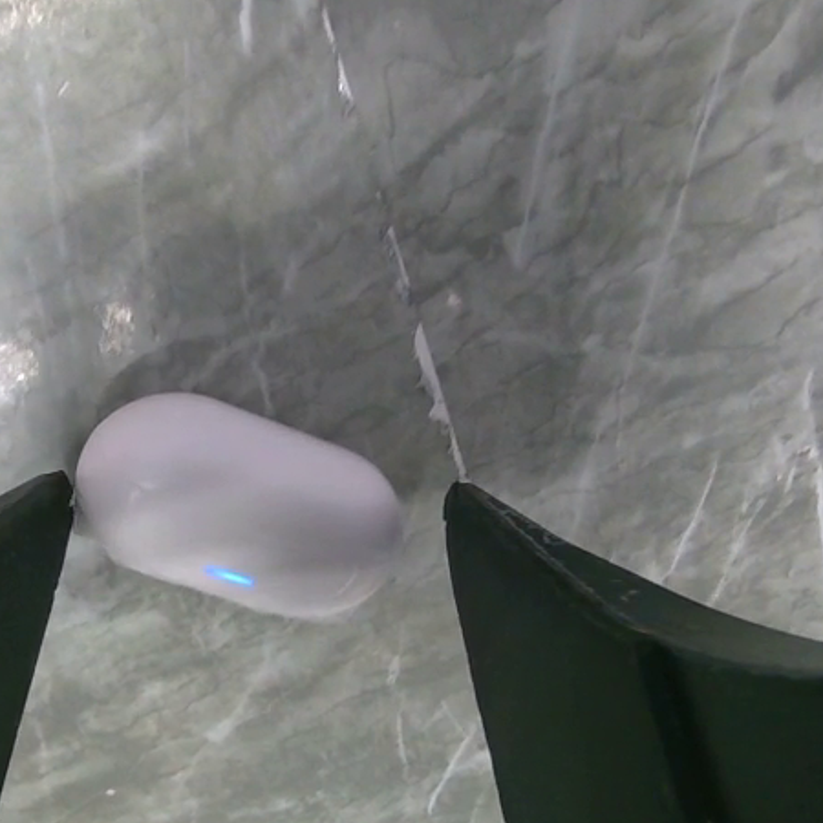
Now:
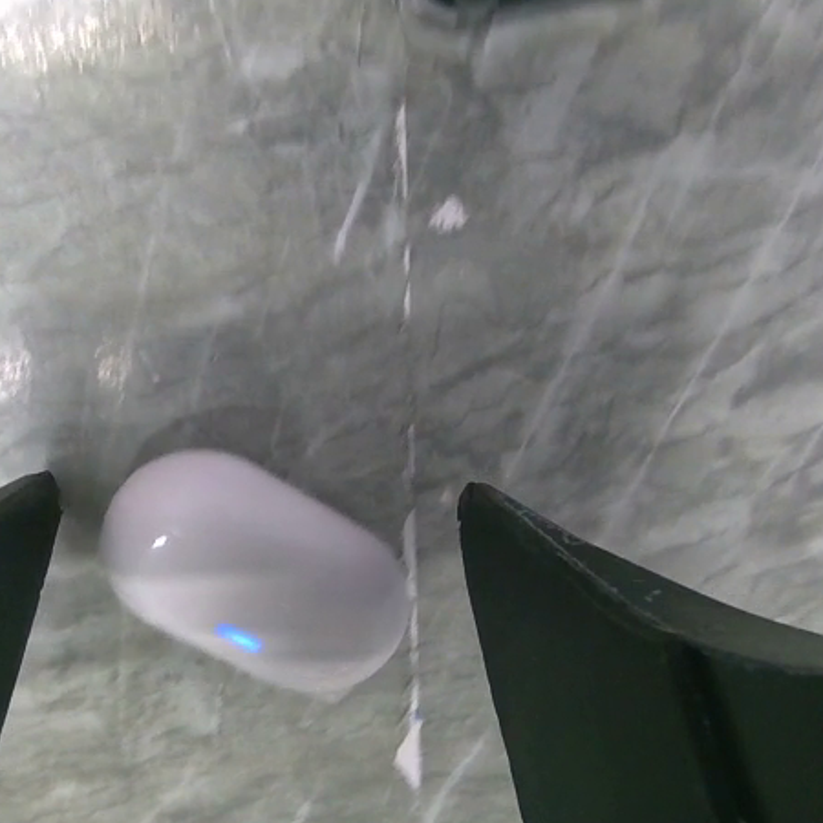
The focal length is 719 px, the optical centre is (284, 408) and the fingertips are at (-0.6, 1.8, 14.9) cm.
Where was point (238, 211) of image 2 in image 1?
[120, 25]
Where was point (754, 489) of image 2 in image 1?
out of view
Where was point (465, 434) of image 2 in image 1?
[455, 220]
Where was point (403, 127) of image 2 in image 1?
out of view
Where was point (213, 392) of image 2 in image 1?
[160, 243]
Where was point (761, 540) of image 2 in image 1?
out of view
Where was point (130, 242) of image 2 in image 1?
[18, 98]
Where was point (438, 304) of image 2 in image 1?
[380, 71]
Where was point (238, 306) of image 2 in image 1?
[156, 139]
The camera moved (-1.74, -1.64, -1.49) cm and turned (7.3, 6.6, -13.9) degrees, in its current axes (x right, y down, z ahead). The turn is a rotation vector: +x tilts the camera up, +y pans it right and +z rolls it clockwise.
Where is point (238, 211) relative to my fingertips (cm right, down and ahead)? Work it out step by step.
Match in image 1: (120, 25)
Lens distortion: small
With the camera's turn undone = (120, 25) rotated by (-7.3, -6.6, 13.9) degrees = (128, 91)
Parallax in y = 91 − 211 = -120 px
Pixels from centre = 91 − 408 = -317 px
Depth = (focal length × move down − pixels from centre × move ahead) / parallax = (719 × (-1.64) − (-317) × (-1.49)) / (-120) = (-1179.16 − 472.33) / (-120) = -1651.49 / (-120) = 13.8 cm
Right of the camera = (x − centre x) × depth / focal length = (238 − 284) × 13.8 / 719 = -0.9 cm
Down from the camera = (y − centre y) × depth / focal length = (211 − 408) × 13.8 / 719 = -3.8 cm
From the fingertips = (right, down, depth) − fingertips = (-0.9, -3.8, 13.8) − (-0.6, 1.8, 14.9) = (-0.3, -5.6, -1.1) cm
Would closing now pinch that exact spot? no
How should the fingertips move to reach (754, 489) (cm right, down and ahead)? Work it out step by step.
Match in image 1: out of view, so can't triangulate
Estimated depth ≈ 16.3 cm
Right of the camera = (x − centre x) × depth / focal length = (754 − 284) × 16.3 / 719 = 10.7 cm
Down from the camera = (y − centre y) × depth / focal length = (489 − 408) × 16.3 / 719 = 1.8 cm
From the fingertips = (right, down, depth) − fingertips = (10.7, 1.8, 16.3) − (-0.6, 1.8, 14.9) = (11.3, 0.0, 1.4) cm
Would closing now pinch that exact spot? no
